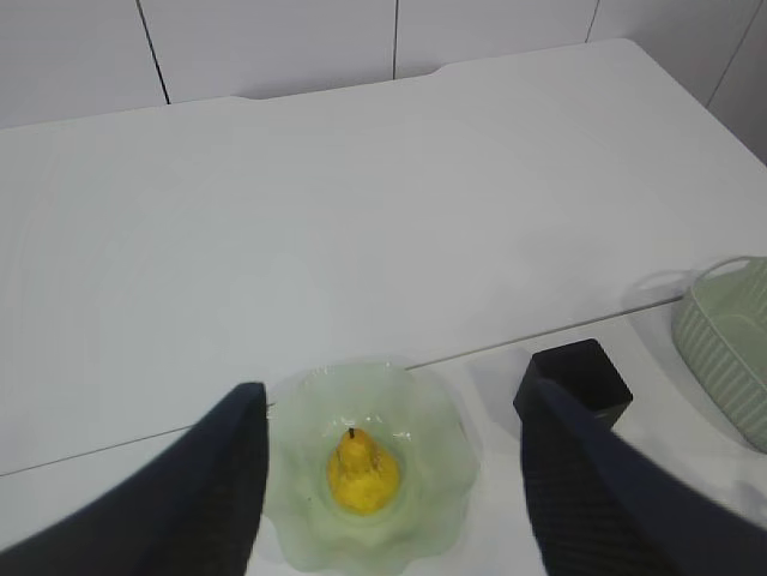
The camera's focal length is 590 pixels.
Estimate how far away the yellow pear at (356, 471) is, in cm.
56.6
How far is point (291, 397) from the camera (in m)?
0.623
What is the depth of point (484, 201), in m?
0.892
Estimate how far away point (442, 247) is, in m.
0.828
